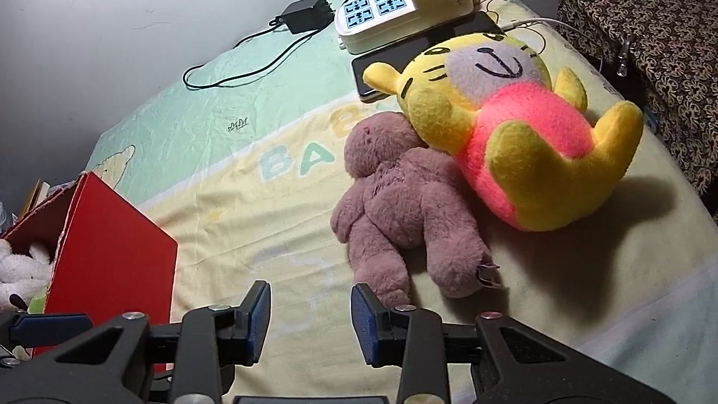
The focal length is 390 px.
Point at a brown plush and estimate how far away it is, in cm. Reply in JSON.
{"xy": [405, 202], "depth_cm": 24.7}
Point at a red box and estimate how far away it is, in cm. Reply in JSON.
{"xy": [115, 259], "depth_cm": 30.9}
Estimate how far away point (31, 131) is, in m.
0.72
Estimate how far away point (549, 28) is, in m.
0.33
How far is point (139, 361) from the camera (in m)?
0.07
